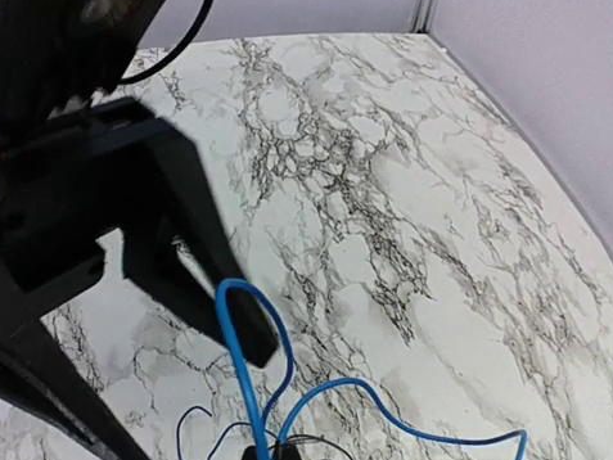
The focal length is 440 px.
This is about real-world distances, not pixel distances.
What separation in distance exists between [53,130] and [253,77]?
1.695ft

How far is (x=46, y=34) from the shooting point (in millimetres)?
69

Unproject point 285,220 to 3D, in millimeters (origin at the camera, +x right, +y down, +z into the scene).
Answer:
(-21, -10, 444)

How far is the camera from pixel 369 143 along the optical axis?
0.538 meters

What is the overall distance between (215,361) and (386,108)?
412mm

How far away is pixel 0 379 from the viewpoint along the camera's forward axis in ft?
0.348

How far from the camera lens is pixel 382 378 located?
13.87 inches

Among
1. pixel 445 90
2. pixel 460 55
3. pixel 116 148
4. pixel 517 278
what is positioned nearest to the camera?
pixel 116 148

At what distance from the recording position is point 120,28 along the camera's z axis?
0.084m

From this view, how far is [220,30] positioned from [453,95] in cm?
41.5

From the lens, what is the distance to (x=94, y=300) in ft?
1.178

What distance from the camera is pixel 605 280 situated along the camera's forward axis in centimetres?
45.2

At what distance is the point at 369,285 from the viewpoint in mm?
407

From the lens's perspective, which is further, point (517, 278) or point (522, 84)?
point (522, 84)

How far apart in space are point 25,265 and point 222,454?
0.232 metres

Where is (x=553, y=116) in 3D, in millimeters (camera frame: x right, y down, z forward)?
(363, -165, 568)

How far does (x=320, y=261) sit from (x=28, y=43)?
36.2 centimetres

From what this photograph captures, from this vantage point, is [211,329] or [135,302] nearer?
[211,329]

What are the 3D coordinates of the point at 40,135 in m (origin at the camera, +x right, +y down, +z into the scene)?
(-0.081, -0.030, 0.117)

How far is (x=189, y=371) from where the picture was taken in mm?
333

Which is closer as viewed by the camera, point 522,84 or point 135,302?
point 135,302

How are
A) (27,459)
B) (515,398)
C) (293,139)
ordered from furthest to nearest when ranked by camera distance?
(293,139) > (515,398) > (27,459)

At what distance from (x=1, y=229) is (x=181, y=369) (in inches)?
10.20
